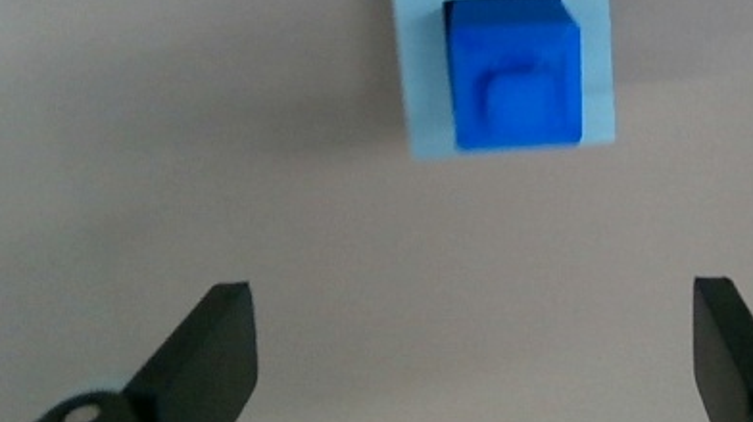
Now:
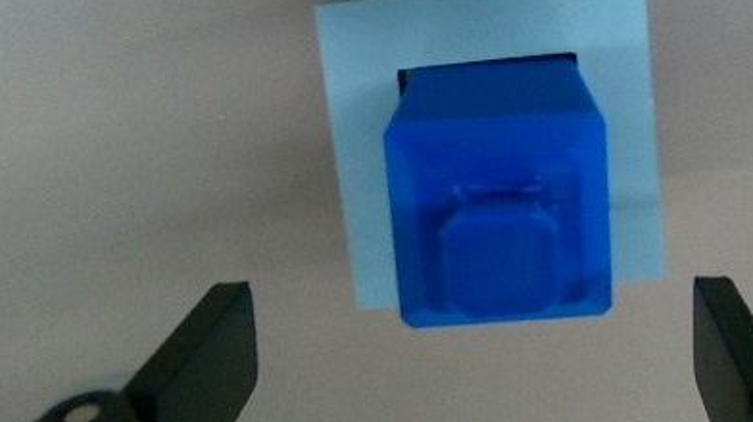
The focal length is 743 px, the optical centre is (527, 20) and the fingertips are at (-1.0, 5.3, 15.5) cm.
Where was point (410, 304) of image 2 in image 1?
[464, 133]
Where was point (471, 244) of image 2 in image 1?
[506, 94]
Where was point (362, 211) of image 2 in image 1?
[419, 92]
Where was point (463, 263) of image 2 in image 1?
[500, 106]
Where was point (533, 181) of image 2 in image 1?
[538, 62]
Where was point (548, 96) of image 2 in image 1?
[544, 16]
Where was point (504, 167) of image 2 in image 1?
[521, 53]
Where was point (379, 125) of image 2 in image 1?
[434, 34]
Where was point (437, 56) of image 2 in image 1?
out of view
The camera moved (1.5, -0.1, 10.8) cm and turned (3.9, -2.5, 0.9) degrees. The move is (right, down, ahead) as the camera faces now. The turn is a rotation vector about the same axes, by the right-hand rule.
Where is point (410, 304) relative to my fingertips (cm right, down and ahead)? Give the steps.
Same point in image 1: (464, 133)
Lens distortion: small
Corrected for the turn = (464, 133) rotated by (-3.9, 2.5, -0.9) degrees = (498, 186)
Shift in y = 186 - 304 = -118 px
Pixels from centre = 186 - 20 = 166 px
Depth = (focal length * move down - pixels from centre * move ahead) / shift = (743 * (-0.1) - 166 * 10.8) / (-118) = (-74.3 - 1792.8) / (-118) = -1867.1 / (-118) = 15.8 cm
Right of the camera = (x - centre x) * depth / focal length = (410 - 527) * 15.8 / 743 = -2.5 cm
Down from the camera = (y - centre y) * depth / focal length = (304 - 20) * 15.8 / 743 = 6.0 cm
From the fingertips = (right, down, depth) - fingertips = (-2.5, 6.0, 15.8) - (-1.0, 5.3, 15.5) = (-1.5, 0.7, 0.3) cm
Would the fingertips close on that exact spot? yes
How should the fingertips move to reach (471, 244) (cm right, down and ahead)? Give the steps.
Same point in image 1: (506, 94)
Lens distortion: small
Corrected for the turn = (506, 94) rotated by (-3.9, 2.5, -0.9) degrees = (540, 146)
Shift in y = 146 - 244 = -98 px
Pixels from centre = 146 - 20 = 126 px
Depth = (focal length * move down - pixels from centre * move ahead) / shift = (743 * (-0.1) - 126 * 10.8) / (-98) = (-74.3 - 1360.8) / (-98) = -1435.1 / (-98) = 14.6 cm
Right of the camera = (x - centre x) * depth / focal length = (471 - 527) * 14.6 / 743 = -1.1 cm
Down from the camera = (y - centre y) * depth / focal length = (244 - 20) * 14.6 / 743 = 4.4 cm
From the fingertips = (right, down, depth) - fingertips = (-1.1, 4.4, 14.6) - (-1.0, 5.3, 15.5) = (-0.1, -0.9, -0.9) cm
Would the fingertips close on that exact spot? maybe
